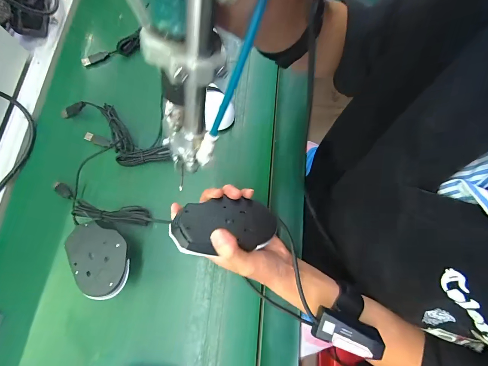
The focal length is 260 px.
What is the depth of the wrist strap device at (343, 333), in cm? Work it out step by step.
Endpoints: (316, 319), (384, 350)
Real size: about 8.1 cm
Apparent size = sqrt((384 - 316)^2 + (350 - 319)^2) = 75 px
Distance from the camera = focal length * real size / apparent size = 260 * 8.1 / 75 = 28.1 cm
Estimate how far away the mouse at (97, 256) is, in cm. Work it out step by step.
Endpoints: (94, 222), (94, 300)
Real size: about 10.6 cm
Apparent size = 300 - 222 = 78 px
Distance from the camera = focal length * real size / apparent size = 260 * 10.6 / 78 = 35.3 cm
